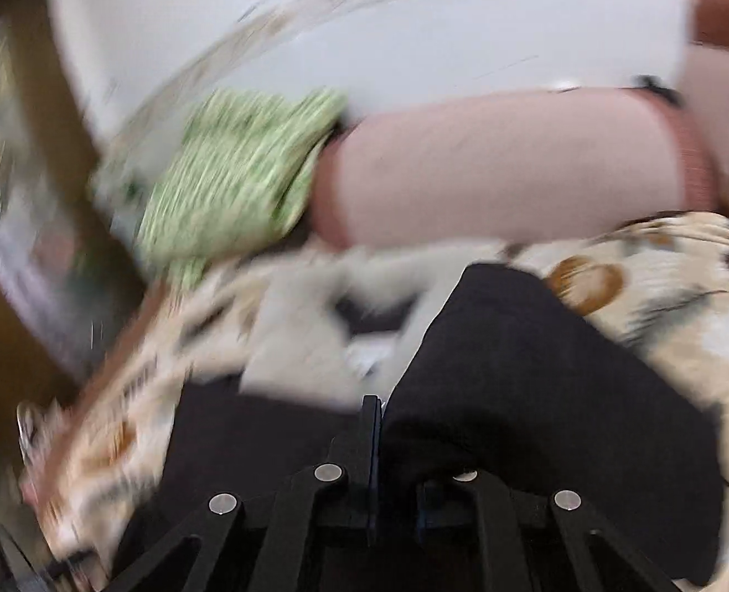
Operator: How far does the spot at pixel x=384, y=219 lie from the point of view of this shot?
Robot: 59.4 cm
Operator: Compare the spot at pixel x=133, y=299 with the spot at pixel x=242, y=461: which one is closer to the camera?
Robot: the spot at pixel x=242, y=461
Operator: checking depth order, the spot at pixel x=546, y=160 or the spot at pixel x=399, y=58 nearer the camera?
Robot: the spot at pixel x=546, y=160
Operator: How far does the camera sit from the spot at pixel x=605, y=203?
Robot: 44.6 cm
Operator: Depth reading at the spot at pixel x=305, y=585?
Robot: 4.6 cm
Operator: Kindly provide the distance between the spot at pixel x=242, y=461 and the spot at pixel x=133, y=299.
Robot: 111.9 cm
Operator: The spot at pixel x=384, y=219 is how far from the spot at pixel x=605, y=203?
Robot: 38.9 cm
